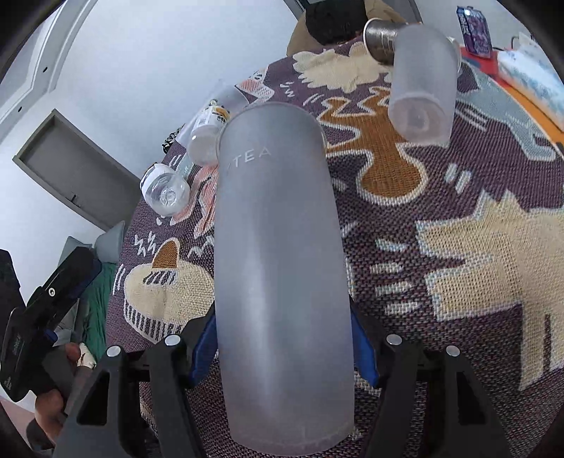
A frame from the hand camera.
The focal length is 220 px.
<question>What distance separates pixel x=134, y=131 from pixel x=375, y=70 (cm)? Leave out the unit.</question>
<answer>251.2</answer>
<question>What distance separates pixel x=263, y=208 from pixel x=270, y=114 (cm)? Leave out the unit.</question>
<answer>6.4</answer>
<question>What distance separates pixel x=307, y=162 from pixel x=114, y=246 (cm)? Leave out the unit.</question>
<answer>170.4</answer>
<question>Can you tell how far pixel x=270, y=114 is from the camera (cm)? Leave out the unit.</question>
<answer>11.3</answer>
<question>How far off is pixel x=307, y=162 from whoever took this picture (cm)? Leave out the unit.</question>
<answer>10.6</answer>
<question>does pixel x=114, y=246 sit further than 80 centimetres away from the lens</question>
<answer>Yes.</answer>
